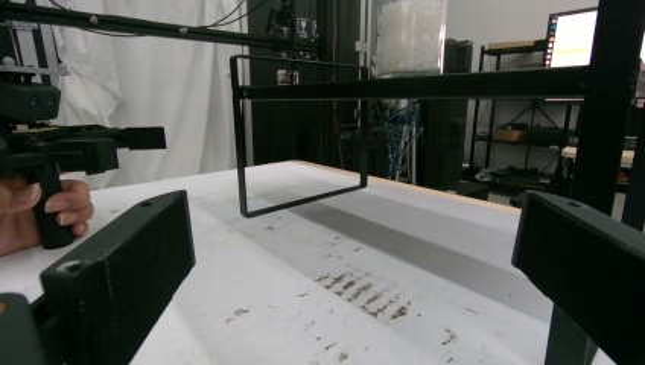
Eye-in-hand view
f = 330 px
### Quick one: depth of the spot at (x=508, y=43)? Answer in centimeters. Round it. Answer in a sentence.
The spot at (x=508, y=43) lies at roughly 247 centimeters from the camera.

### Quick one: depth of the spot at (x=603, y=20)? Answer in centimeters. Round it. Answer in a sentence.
The spot at (x=603, y=20) lies at roughly 13 centimeters from the camera.

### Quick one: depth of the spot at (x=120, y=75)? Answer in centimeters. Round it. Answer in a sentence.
The spot at (x=120, y=75) lies at roughly 157 centimeters from the camera.

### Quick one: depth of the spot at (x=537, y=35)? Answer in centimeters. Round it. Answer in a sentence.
The spot at (x=537, y=35) lies at roughly 245 centimeters from the camera.

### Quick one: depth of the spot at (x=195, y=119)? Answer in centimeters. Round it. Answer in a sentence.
The spot at (x=195, y=119) lies at roughly 181 centimeters from the camera.

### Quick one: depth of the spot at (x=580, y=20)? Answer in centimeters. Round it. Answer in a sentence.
The spot at (x=580, y=20) lies at roughly 130 centimeters from the camera.

